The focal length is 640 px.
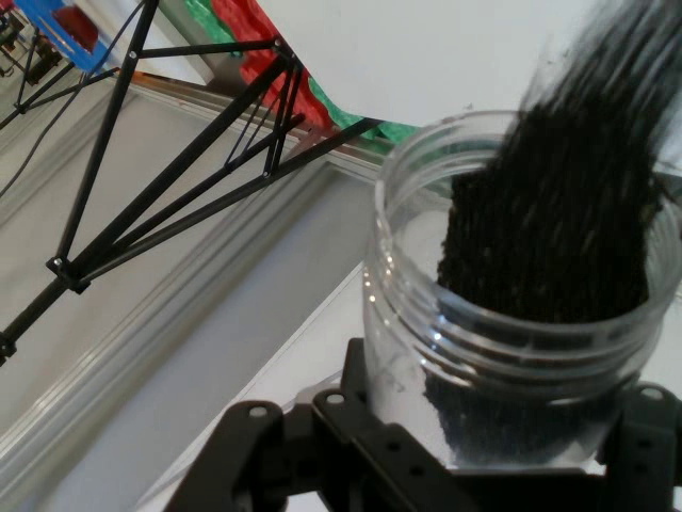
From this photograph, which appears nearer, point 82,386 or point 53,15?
point 82,386

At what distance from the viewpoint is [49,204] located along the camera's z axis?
261.5 cm

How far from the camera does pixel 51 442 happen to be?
1130 millimetres

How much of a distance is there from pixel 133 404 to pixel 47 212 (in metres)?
1.721

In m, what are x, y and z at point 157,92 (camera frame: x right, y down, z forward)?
(-0.588, -0.527, 2.076)

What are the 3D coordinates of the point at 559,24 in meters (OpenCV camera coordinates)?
(0.134, -0.143, 0.399)

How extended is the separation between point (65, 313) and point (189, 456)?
2.727ft

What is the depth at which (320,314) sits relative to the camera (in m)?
0.925

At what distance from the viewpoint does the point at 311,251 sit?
1051 millimetres

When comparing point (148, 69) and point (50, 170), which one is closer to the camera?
point (148, 69)

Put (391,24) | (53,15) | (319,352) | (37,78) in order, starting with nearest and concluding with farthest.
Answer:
1. (391,24)
2. (319,352)
3. (53,15)
4. (37,78)

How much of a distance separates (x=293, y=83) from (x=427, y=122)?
34.2 centimetres

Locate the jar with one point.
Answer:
(512, 357)

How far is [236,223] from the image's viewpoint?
1.157m

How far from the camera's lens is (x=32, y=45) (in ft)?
11.799

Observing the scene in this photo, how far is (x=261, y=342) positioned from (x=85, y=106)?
8.838 ft

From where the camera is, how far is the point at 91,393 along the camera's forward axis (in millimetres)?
1124

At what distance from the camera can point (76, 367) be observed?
1127 millimetres
